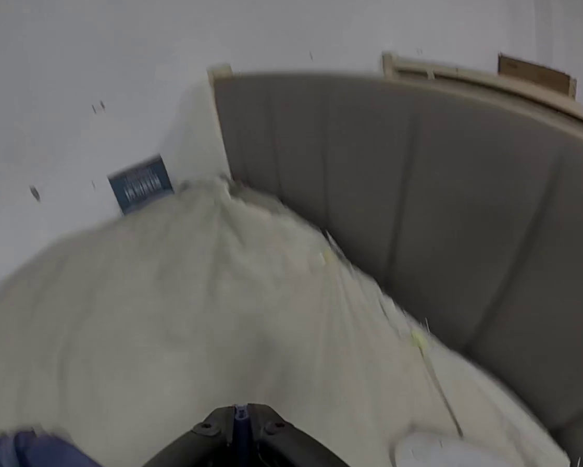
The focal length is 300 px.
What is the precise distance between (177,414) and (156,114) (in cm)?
80.0

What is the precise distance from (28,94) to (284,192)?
0.737 meters

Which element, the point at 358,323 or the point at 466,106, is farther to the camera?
the point at 358,323

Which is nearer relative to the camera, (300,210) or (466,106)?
(466,106)

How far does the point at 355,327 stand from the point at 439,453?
19.3 centimetres

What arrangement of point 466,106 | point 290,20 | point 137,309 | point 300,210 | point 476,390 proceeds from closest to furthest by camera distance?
point 466,106
point 476,390
point 137,309
point 300,210
point 290,20

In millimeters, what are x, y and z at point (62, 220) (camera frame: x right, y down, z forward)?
(-684, -65, 716)

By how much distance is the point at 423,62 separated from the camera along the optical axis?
3.463 ft

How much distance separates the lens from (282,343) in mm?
368

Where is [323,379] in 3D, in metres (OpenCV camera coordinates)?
(0.042, 0.170, 0.321)

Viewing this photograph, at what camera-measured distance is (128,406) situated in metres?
0.299

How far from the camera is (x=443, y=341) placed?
0.350 metres

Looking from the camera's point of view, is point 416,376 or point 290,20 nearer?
point 416,376

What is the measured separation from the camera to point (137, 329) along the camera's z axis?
40.7 cm

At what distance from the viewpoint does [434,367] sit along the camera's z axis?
30.5 cm

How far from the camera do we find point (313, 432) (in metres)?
0.269

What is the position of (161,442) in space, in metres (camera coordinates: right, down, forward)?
(-0.146, 0.241, 0.262)

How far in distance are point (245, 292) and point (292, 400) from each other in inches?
7.69

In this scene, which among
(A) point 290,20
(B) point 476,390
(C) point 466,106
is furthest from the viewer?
(A) point 290,20

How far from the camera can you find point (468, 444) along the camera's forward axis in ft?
0.723

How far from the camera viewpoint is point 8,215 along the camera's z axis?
1.956 feet

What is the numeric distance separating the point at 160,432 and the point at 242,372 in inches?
5.09

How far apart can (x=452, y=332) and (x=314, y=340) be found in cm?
18.3
